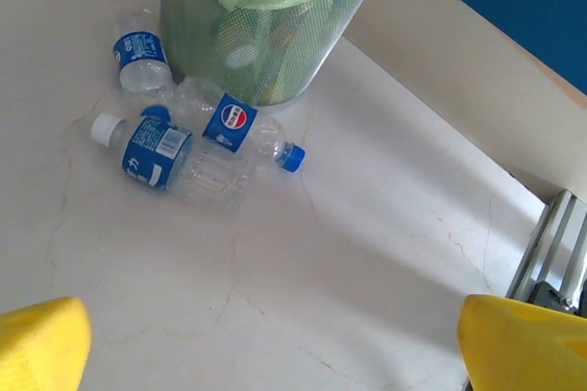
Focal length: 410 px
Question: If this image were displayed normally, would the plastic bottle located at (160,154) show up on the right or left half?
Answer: left

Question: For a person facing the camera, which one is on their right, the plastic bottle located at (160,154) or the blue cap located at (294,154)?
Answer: the plastic bottle

